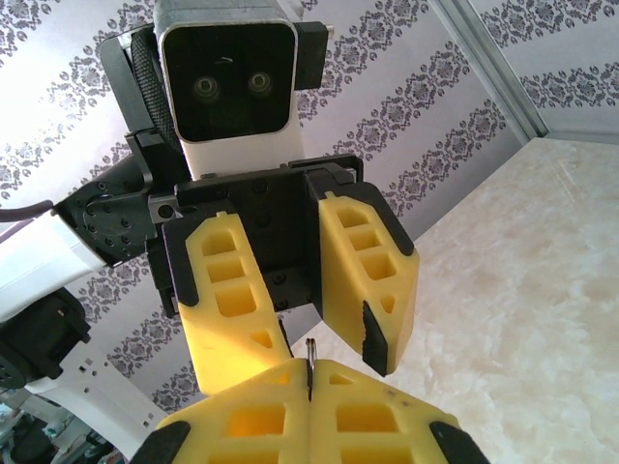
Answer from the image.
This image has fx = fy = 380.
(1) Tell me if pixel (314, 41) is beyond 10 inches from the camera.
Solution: nope
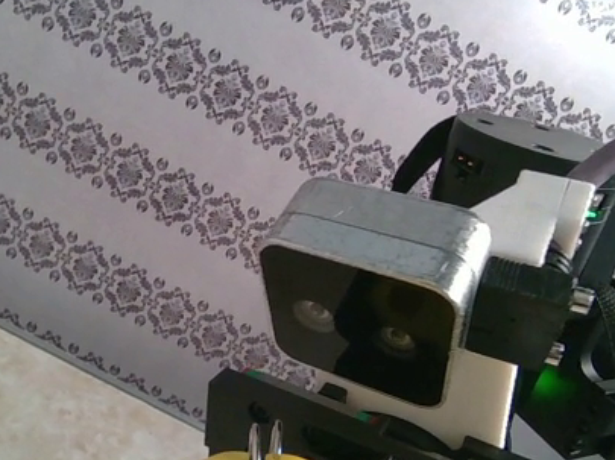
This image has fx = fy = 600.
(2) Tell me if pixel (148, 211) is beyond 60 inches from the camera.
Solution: nope
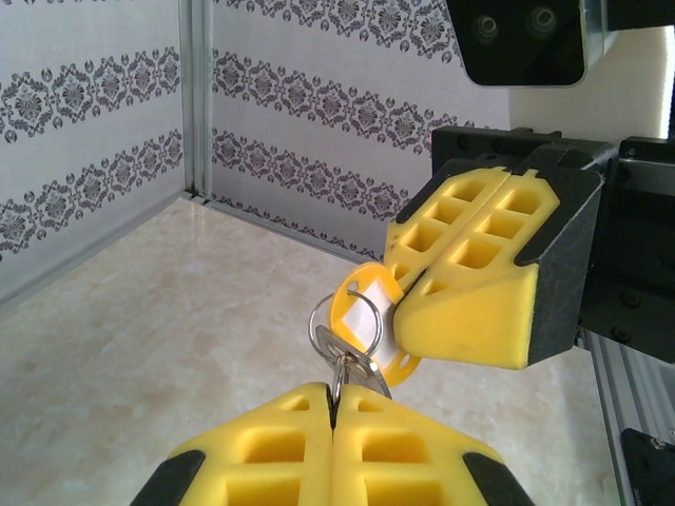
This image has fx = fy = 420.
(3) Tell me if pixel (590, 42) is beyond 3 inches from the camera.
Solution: yep
